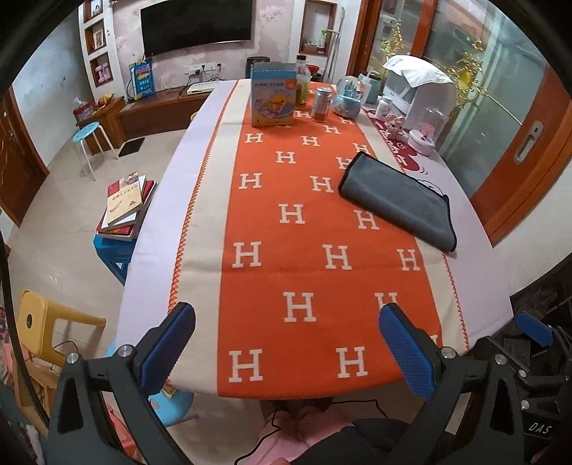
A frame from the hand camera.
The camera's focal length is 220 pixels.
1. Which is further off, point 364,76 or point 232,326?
Point 364,76.
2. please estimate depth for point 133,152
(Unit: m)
1.661 meters.
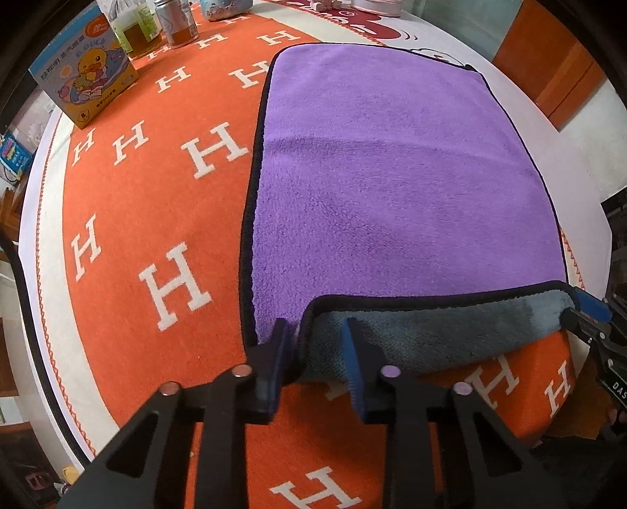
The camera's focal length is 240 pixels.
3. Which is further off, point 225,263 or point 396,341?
Point 225,263.
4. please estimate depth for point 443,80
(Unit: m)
0.186 meters.
